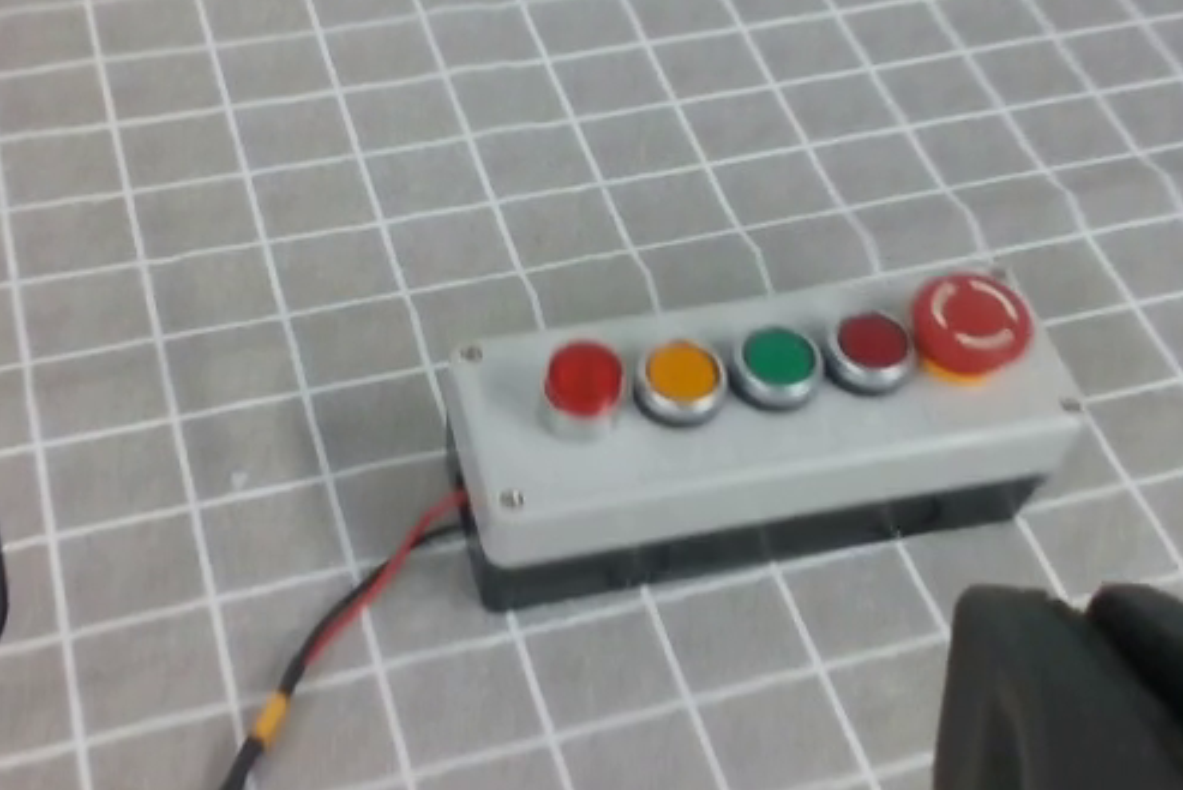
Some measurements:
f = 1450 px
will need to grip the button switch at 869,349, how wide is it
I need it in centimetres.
2.8 cm
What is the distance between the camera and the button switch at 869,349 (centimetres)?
46.9 cm
